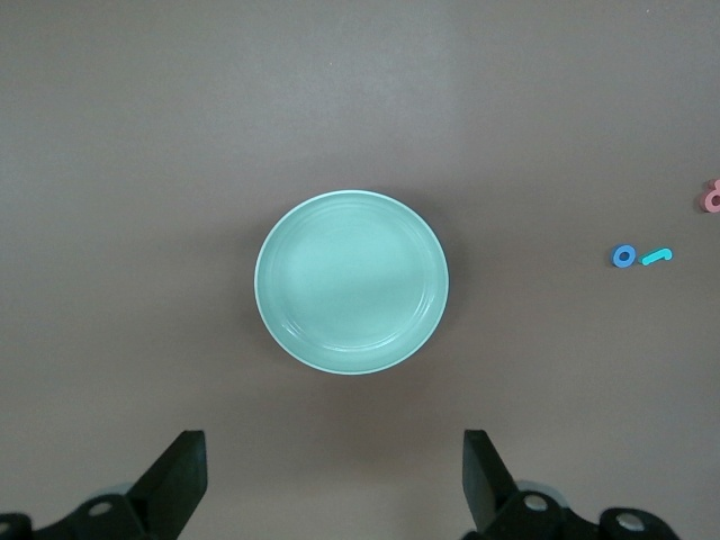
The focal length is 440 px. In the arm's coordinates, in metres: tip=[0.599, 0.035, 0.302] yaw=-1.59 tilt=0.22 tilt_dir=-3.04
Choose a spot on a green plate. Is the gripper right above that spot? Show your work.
Green plate: at (351, 270)
Spot straight below the gripper: (344, 244)
Gap right in the picture ≈ 0.008 m
Gap up in the picture ≈ -0.028 m
Picture right, in the arm's axes = (cos(yaw), sin(yaw)) = (cos(-1.59), sin(-1.59)) = (-0.019, -1.000)
Picture up, in the arm's axes = (-sin(yaw), cos(yaw)) = (1.000, -0.019)
Move = gap right · picture right + gap up · picture up = 0.008 · (-0.019, -1.000) + (-0.028) · (1.000, -0.019) = (-0.028, -0.007) m
Target = tip + move = (0.599, 0.035) + (-0.028, -0.007) = (0.571, 0.028) m
Distance to move = √((-0.028)² + (-0.007)²) = 0.029 m
Lined up (within 0.02 m)? 0.029 ≥ 0.02, so no
